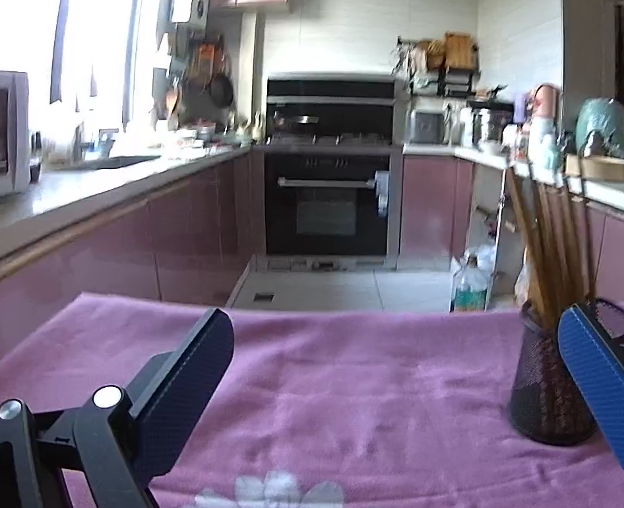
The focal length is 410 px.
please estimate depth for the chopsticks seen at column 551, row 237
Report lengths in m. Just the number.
0.3

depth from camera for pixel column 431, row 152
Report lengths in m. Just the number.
2.3

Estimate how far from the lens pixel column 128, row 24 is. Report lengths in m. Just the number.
1.9

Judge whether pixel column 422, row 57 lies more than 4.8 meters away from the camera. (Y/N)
N.

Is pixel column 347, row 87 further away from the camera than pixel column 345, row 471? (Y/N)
Y.

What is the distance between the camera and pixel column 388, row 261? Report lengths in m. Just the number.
2.5

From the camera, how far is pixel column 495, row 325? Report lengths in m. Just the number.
0.4

